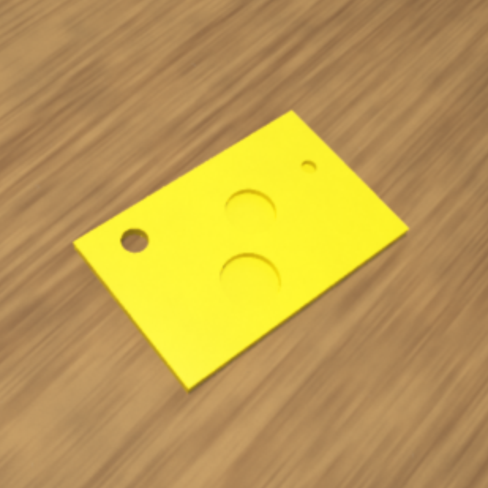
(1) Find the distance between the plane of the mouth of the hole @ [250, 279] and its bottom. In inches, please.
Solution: 0.3
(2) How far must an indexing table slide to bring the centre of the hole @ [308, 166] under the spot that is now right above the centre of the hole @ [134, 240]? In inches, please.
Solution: 5.3
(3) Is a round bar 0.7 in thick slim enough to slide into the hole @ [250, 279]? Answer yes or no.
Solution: yes
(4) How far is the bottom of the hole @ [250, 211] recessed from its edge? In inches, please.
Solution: 0.2
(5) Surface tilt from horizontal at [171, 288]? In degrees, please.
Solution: 0
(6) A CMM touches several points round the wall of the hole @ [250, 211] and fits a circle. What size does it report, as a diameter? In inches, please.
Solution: 1.4
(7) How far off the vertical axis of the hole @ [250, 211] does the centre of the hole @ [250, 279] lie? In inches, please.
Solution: 2.0
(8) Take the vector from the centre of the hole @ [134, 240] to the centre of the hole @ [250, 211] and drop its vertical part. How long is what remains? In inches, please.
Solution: 3.1
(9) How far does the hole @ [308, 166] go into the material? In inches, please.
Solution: 0.2
